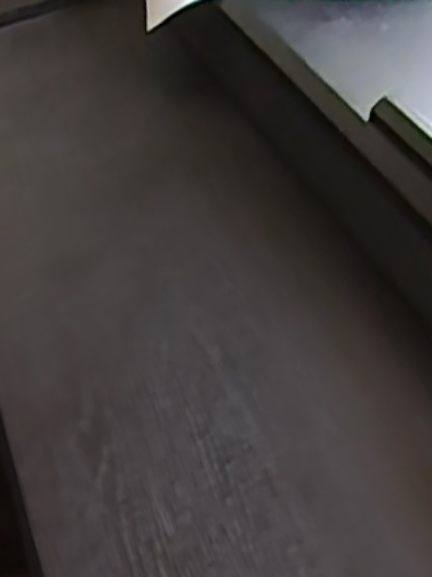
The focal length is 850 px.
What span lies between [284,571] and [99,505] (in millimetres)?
80

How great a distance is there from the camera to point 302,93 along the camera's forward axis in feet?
1.627

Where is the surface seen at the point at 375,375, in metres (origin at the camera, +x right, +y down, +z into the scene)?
(0.071, 0.039, 0.386)

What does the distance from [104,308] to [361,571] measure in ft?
0.592

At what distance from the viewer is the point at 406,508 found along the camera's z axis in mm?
336

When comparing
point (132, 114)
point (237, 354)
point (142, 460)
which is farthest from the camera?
point (132, 114)

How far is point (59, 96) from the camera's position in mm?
604

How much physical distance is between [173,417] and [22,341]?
9.2cm

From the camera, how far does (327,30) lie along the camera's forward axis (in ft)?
1.707

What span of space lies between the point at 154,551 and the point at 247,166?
0.816ft

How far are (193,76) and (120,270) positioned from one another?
6.80 inches

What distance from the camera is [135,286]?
44.2cm

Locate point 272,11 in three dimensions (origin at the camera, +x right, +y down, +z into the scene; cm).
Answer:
(3.7, -18.1, 55.1)

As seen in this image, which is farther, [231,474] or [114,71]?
[114,71]

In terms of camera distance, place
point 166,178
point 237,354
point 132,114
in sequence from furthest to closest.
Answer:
point 132,114, point 166,178, point 237,354

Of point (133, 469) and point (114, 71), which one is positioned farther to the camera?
point (114, 71)

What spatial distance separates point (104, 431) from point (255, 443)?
6.8 centimetres

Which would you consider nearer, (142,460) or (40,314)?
(142,460)

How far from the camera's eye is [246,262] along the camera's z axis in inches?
17.69

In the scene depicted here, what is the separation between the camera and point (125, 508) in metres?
0.347

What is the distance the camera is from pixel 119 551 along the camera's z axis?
334 millimetres

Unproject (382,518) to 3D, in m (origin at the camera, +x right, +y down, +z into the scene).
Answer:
(0.064, 0.089, 0.335)

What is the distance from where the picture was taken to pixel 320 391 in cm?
38.1
